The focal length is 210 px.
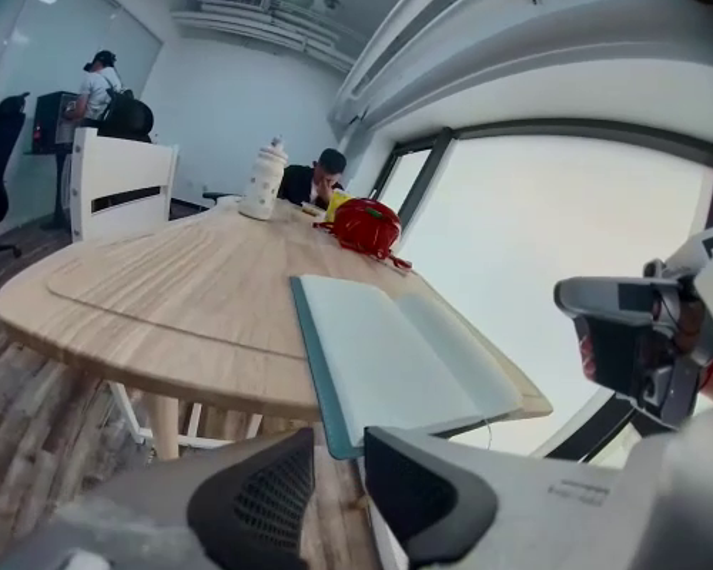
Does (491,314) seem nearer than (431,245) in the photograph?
Yes

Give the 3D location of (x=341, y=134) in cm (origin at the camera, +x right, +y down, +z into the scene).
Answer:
(-18.7, -231.4, 301.6)

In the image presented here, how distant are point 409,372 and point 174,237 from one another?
0.989 feet

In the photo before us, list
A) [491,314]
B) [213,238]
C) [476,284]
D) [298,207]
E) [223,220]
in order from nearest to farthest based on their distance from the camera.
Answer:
1. [213,238]
2. [223,220]
3. [491,314]
4. [476,284]
5. [298,207]

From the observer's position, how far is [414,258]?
1.530m

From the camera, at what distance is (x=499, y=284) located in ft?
2.918

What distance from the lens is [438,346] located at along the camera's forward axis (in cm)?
23.4

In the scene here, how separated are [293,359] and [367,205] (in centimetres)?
57.1

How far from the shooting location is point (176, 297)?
0.426ft

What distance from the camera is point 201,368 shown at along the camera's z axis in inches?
3.70

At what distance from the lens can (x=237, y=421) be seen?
24.29 inches

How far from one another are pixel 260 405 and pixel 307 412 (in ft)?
0.094

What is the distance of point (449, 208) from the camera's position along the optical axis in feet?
4.461

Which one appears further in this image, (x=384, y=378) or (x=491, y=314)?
(x=491, y=314)

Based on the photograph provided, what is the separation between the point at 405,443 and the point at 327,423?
2.25 inches

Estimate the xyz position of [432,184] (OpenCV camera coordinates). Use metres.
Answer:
(0.590, -0.783, 1.592)

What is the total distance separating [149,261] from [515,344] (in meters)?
1.030

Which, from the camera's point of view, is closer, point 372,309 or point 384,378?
point 384,378

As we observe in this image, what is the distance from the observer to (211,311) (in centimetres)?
13.8

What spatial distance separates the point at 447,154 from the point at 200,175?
129.11 inches

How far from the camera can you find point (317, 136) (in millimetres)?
2935

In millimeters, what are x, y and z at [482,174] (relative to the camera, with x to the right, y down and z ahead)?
(768, -687, 1184)

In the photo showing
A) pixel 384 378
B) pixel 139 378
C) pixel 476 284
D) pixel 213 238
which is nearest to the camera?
pixel 139 378
